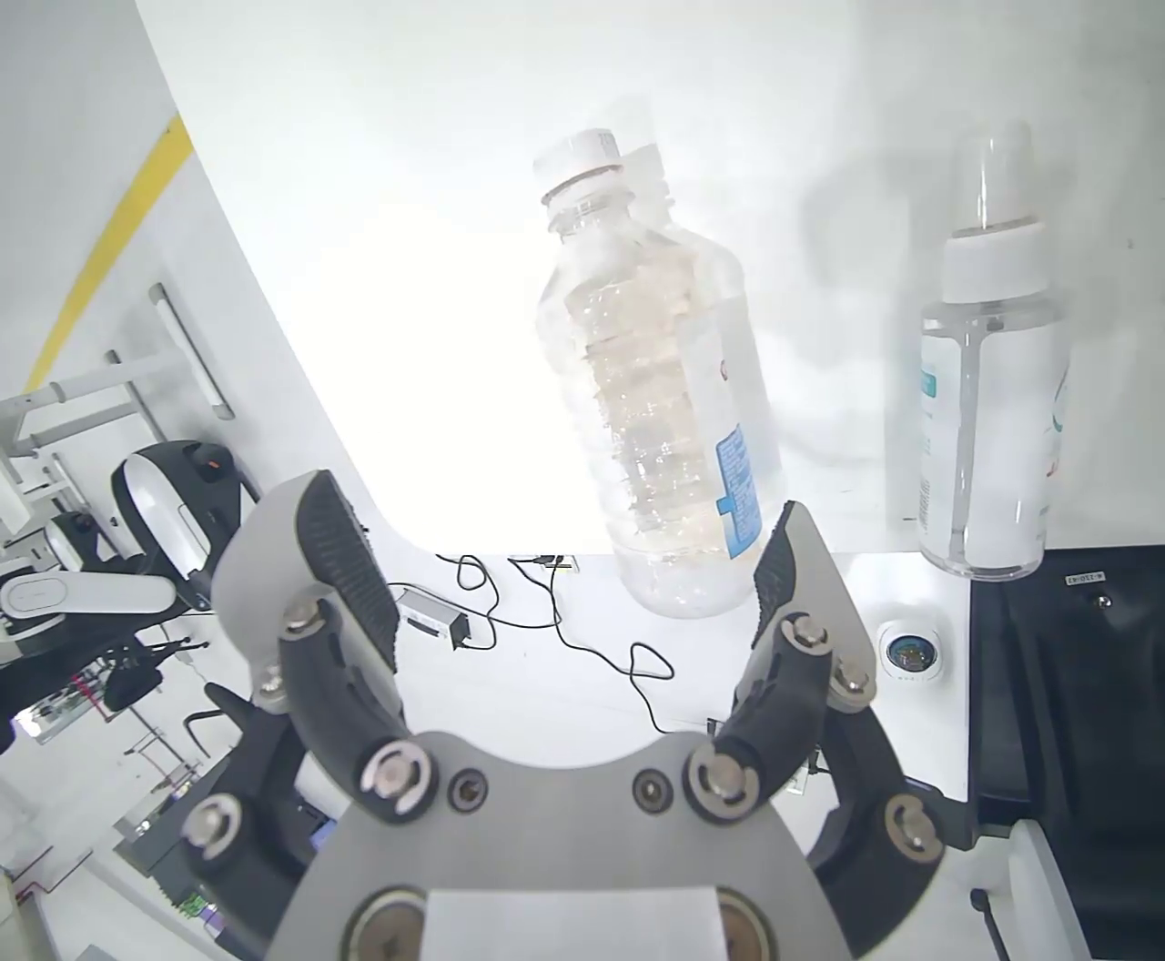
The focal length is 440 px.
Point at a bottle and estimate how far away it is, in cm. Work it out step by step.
Location: (629, 308)
Opposite edges: (564, 141), (723, 611)
Size in pixels = sqrt((723 - 564)^2 + (611 - 141)^2) = 496 px
Physical size ≈ 17.8 cm
Depth = focal length * physical size / size in pixels = 440 * 17.8 / 496 = 15.8 cm
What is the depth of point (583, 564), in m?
1.119
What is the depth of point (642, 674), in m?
1.208
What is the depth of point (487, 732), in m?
1.768
